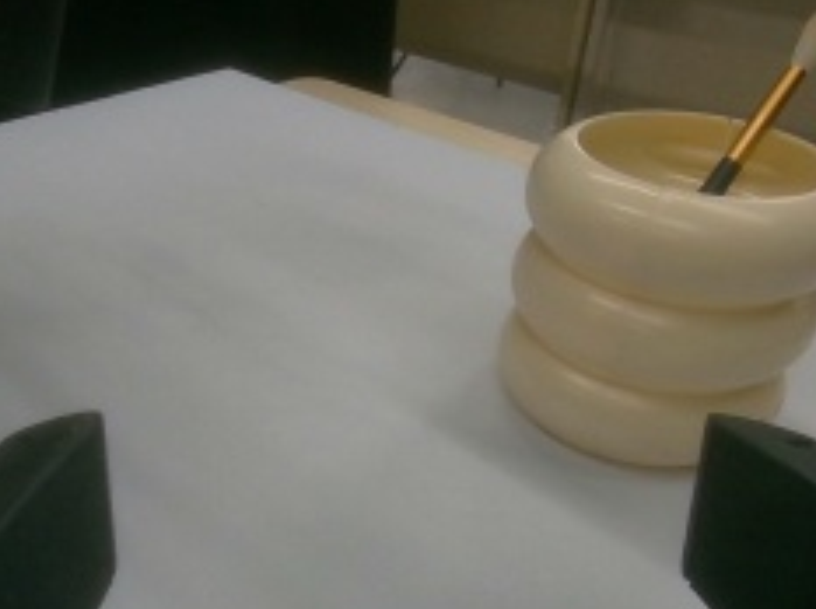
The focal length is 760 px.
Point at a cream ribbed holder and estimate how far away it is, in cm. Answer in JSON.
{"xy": [670, 274], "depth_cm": 22.1}
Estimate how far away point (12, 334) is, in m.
0.329
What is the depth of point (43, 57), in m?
0.249
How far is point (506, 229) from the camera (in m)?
0.419
